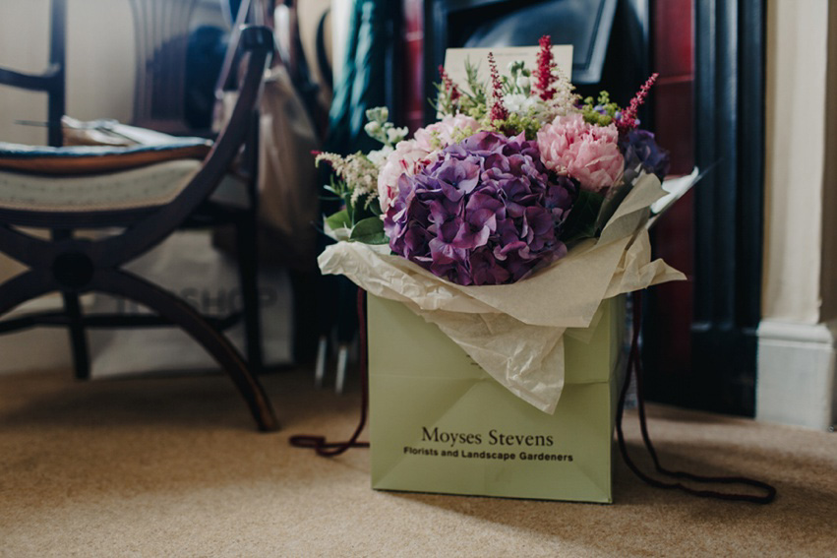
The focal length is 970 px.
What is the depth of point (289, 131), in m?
1.458
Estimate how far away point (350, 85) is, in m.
1.439
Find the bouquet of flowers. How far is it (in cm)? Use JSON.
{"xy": [503, 217], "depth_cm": 84.5}
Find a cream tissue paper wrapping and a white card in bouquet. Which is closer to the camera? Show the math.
Cream tissue paper wrapping: at (524, 304), depth ≈ 85.6 cm
White card in bouquet: at (502, 60), depth ≈ 112.3 cm
Compare the depths: 85.6 < 112.3
Answer: cream tissue paper wrapping
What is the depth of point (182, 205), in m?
1.129
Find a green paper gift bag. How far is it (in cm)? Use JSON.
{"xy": [487, 417], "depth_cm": 91.6}
